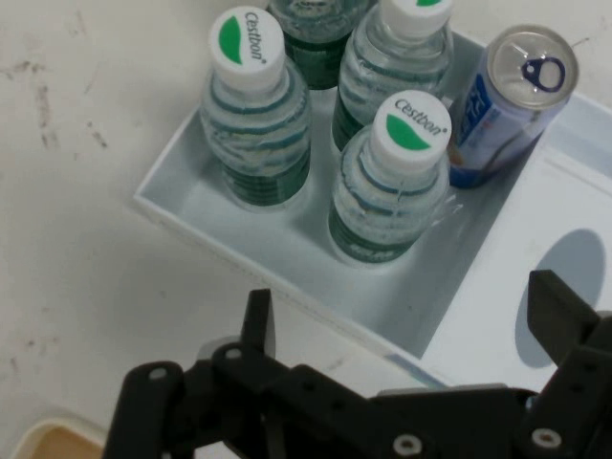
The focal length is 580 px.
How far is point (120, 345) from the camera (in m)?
0.391
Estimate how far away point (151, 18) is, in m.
0.451
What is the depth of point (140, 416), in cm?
11.2
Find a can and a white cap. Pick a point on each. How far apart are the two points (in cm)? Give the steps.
Can: at (526, 80), depth ≈ 29.9 cm
White cap: at (247, 40), depth ≈ 24.0 cm
Difference in the image plane ≈ 13.7 cm
Depth difference = 29.9 − 24.0 = 5.9 cm
Distance = √(difference in the image plane² + depth difference²) = √(13.7² + 5.9²) = 14.9 cm
